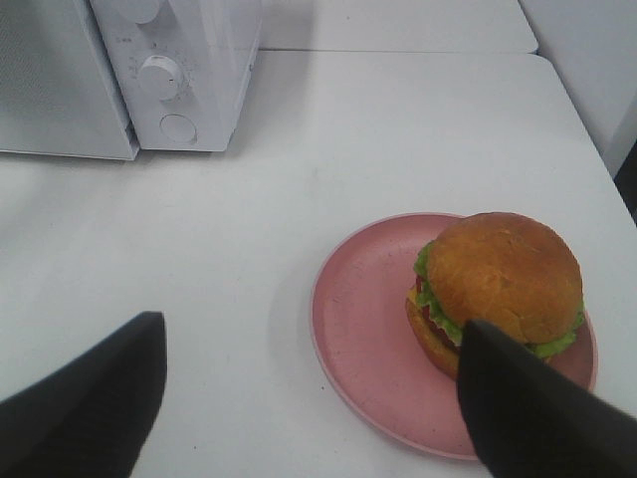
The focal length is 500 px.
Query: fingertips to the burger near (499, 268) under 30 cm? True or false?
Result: True.
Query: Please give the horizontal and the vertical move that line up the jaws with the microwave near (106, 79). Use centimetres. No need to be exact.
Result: 19 cm to the left and 3 cm up.
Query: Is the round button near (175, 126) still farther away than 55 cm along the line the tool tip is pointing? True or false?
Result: False.
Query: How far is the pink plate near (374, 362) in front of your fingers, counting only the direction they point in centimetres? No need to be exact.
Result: 20 cm.
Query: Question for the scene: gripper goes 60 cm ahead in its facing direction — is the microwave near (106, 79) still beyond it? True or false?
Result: False.
